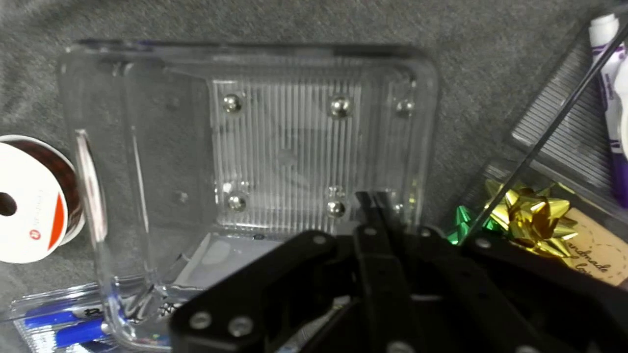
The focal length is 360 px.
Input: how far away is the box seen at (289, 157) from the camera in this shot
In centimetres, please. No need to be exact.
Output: About 18 cm.
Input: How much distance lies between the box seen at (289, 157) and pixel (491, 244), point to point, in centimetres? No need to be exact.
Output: About 10 cm.
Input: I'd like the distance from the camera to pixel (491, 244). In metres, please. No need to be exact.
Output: About 0.12 m.
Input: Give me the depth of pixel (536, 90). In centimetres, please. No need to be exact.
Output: About 26 cm.
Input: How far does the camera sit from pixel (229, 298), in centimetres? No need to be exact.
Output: About 9 cm.
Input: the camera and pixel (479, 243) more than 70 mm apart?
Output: Yes.
